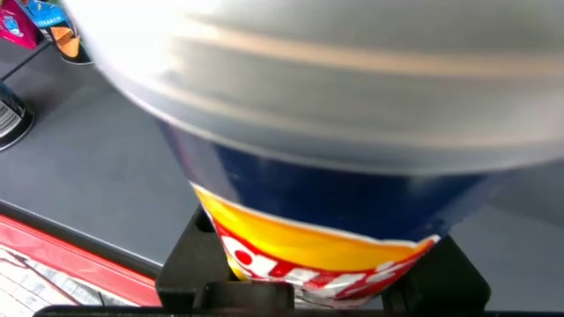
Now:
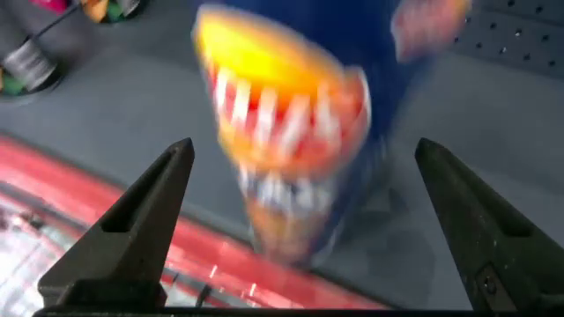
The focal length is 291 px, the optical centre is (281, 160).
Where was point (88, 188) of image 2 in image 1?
[61, 252]
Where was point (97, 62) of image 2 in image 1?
[71, 103]
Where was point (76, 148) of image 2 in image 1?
[47, 205]
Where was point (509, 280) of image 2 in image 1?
on the gripper
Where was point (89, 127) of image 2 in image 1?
[62, 179]
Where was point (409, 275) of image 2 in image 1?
out of view
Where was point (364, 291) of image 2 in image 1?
out of view
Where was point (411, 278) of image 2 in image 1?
out of view
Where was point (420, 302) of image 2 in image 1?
out of view
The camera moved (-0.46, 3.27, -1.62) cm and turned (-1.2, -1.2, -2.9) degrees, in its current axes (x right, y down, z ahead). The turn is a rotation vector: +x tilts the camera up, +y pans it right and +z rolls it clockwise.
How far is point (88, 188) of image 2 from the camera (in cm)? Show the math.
In image 1: (61, 252)
Lens distortion: small
Without the rotation = (61, 252) rotated by (1.2, 1.2, 2.9) degrees = (68, 233)
Parallax in y = 233 - 188 = 45 px
Pixels from centre = 233 - 160 = 73 px
Depth = (focal length · move down - pixels from centre · move ahead) / parallax = (291 · 3.27 - 73 · (-1.62)) / 45 = (951.57 - (-118.26)) / 45 = 1069.83 / 45 = 23.8 cm
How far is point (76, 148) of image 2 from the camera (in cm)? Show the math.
In image 1: (47, 205)
Lens distortion: small
Without the rotation = (47, 205) rotated by (1.2, 1.2, 2.9) degrees = (56, 187)
Parallax in y = 187 - 148 = 39 px
Pixels from centre = 187 - 160 = 27 px
Depth = (focal length · move down - pixels from centre · move ahead) / parallax = (291 · 3.27 - 27 · (-1.62)) / 39 = (951.57 - (-43.74)) / 39 = 995.31 / 39 = 25.5 cm
